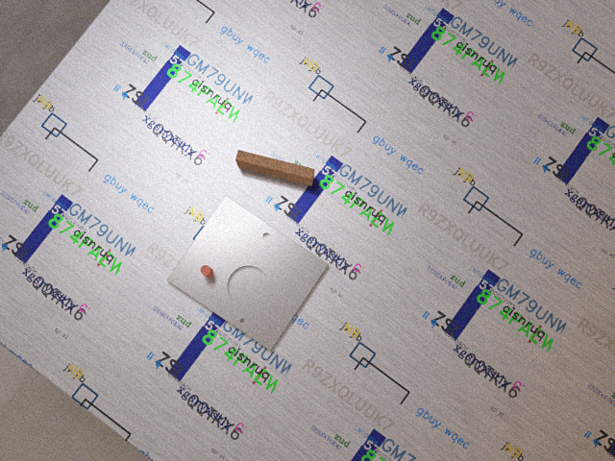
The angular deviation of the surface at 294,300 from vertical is 90 degrees.
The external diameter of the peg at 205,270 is 0.4 in.
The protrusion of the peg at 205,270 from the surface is 1.2 in.
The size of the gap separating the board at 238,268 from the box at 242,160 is 1.4 in.
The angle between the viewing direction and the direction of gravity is 7 degrees.
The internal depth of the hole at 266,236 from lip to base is 0.3 in.
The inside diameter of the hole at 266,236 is 0.3 in.
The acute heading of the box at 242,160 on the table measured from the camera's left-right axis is 14 degrees.
